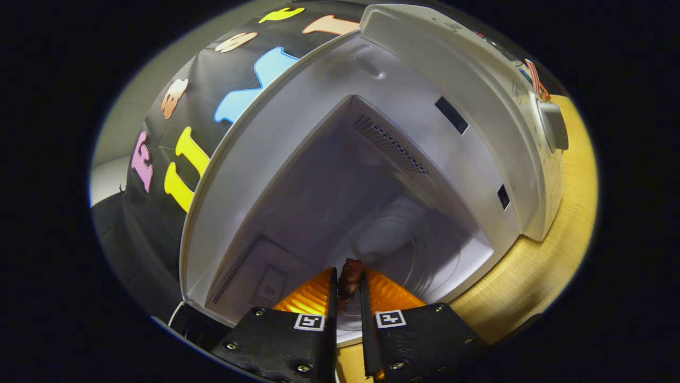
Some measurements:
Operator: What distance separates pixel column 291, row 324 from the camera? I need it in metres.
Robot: approx. 0.053 m
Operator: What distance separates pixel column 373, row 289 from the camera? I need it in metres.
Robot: approx. 0.097 m
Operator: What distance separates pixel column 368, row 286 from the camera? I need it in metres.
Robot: approx. 0.100 m
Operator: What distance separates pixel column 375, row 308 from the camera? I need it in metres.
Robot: approx. 0.075 m
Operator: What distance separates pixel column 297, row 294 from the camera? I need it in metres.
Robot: approx. 0.087 m
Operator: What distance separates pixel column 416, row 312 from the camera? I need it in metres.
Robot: approx. 0.059 m
